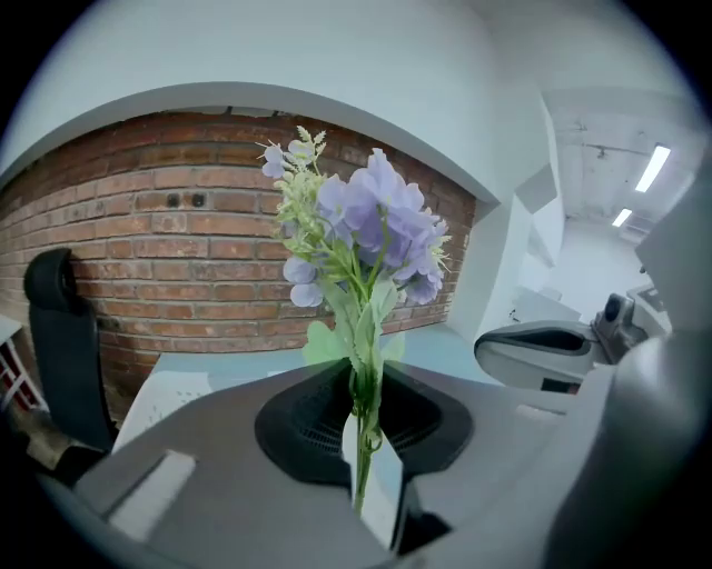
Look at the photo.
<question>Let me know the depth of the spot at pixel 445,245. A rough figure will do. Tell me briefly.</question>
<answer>About 0.69 metres from the camera.</answer>
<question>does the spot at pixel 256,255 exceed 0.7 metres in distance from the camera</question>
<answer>no</answer>
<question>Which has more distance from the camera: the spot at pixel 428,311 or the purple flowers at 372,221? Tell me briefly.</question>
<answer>The spot at pixel 428,311 is further.</answer>
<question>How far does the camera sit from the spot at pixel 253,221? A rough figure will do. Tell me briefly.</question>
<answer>Maybe 0.36 metres.</answer>
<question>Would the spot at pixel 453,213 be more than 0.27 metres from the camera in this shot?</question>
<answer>yes</answer>
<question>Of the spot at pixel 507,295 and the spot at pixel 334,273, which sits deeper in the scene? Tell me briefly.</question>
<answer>My answer is the spot at pixel 507,295.</answer>
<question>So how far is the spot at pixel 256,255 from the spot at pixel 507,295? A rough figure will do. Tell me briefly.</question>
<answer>Straight line: 1.20 metres.</answer>
